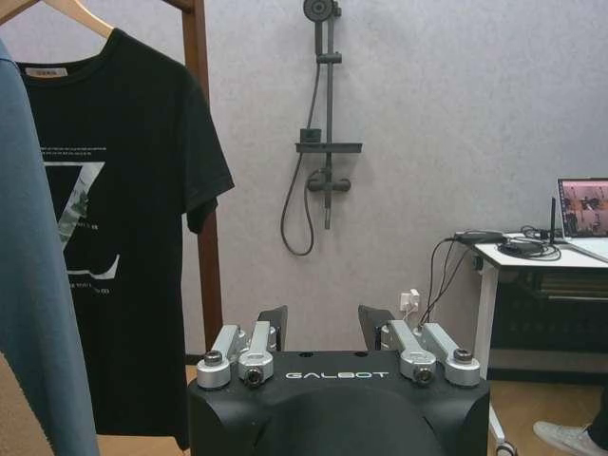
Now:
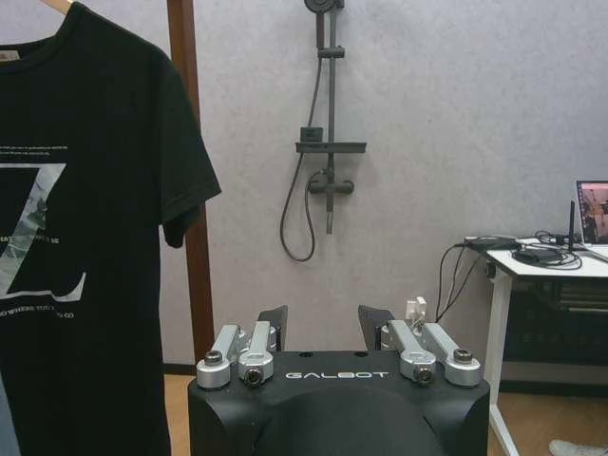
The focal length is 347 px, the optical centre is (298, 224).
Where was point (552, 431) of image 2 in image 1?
[537, 414]
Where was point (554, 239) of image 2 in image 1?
[538, 234]
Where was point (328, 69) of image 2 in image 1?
[326, 74]
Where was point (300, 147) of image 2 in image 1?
[300, 147]
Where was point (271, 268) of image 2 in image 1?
[272, 262]
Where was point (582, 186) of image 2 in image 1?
[563, 184]
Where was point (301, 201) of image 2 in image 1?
[301, 199]
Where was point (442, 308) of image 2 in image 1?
[433, 298]
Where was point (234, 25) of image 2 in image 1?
[237, 32]
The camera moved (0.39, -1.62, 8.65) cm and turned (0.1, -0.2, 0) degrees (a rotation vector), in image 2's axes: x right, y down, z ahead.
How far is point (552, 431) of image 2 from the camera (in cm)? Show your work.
In image 1: (537, 414)
Lens distortion: small
Without the rotation = (537, 414) rotated by (-0.1, 0.2, 0) degrees = (539, 415)
Shift in y = 415 − 431 = -16 px
Pixels from centre = 415 − 224 = 191 px
Depth = (focal length × move down − pixels from centre × move ahead) ÷ shift = (347 × (-1.62) − 191 × 8.65) ÷ (-16) = (-562.14 − 1652.15) ÷ (-16) = -2214.29 ÷ (-16) = 138.4 cm
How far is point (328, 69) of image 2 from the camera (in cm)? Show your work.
In image 1: (326, 74)
Lens distortion: small
Without the rotation = (326, 74) rotated by (-0.1, 0.2, 0) degrees = (327, 75)
Shift in y = 75 − 69 = 6 px, too small to triangulate
Depth by eye ≈ 140.6 cm
